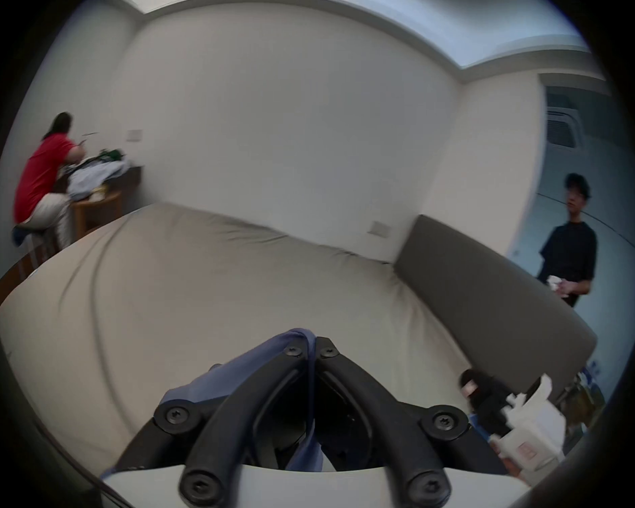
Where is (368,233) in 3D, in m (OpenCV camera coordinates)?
(0.396, -0.156, 1.454)

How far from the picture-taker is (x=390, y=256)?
1560 mm

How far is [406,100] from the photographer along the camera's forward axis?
1030 millimetres

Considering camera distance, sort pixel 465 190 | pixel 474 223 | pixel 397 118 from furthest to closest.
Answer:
1. pixel 397 118
2. pixel 465 190
3. pixel 474 223

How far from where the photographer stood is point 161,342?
0.353m

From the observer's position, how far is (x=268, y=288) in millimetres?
746

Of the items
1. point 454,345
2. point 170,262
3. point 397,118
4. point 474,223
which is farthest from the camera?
point 397,118

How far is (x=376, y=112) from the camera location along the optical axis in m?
1.071

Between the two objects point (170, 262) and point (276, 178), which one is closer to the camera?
point (170, 262)

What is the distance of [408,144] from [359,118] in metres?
0.416

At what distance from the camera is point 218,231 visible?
103.7 centimetres

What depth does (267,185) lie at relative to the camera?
4.018 ft

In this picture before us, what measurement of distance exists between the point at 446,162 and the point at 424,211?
0.456m

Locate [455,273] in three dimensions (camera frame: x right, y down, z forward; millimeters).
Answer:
(779, 111, 899)

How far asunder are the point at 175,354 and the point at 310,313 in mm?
485

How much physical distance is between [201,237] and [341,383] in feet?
3.450

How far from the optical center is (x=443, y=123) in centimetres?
110.6

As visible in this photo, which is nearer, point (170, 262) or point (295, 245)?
point (170, 262)

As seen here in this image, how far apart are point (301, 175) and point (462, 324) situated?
52.10 inches

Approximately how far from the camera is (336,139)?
114.0cm

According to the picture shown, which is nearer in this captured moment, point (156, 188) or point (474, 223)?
point (474, 223)

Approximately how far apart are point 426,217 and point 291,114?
1.197 meters

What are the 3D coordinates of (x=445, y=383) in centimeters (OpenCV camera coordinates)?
(49.6, 49.8, 51.8)
